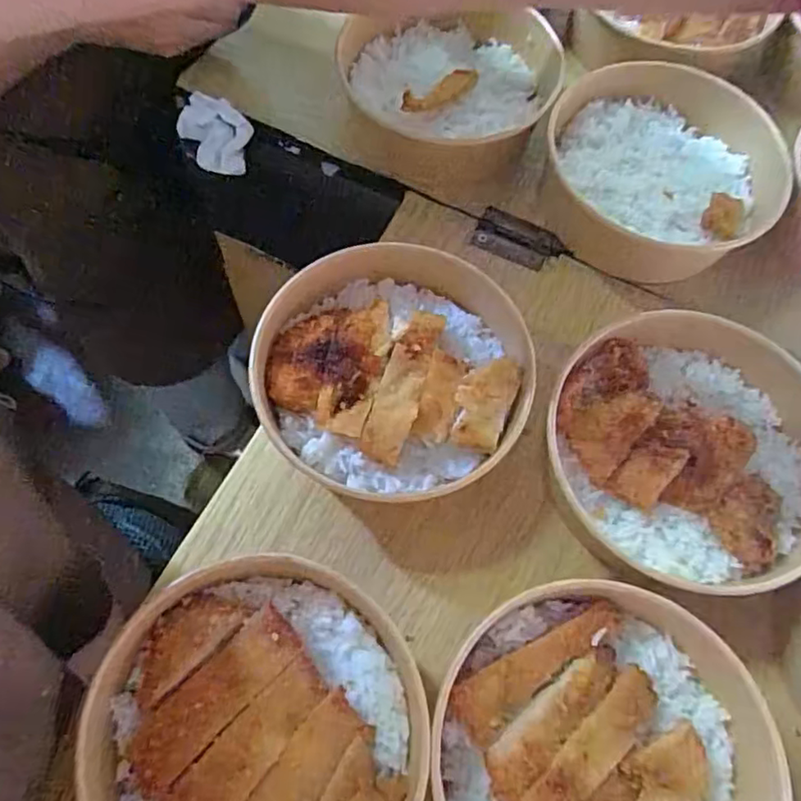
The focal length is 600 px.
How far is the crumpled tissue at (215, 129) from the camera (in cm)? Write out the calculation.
Endpoints: (215, 97), (215, 175)
Physical span ≈ 5.6 cm
Apparent span = 175 - 97 = 78 px
Depth = focal length * physical span / apparent span = 600 * 5.6 / 78 = 43.1 cm
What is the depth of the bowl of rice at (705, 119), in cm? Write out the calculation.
Endpoints: (544, 175), (793, 175)
Physical span ≈ 15.9 cm
Apparent span = 793 - 544 = 249 px
Depth = focal length * physical span / apparent span = 600 * 15.9 / 249 = 38.3 cm
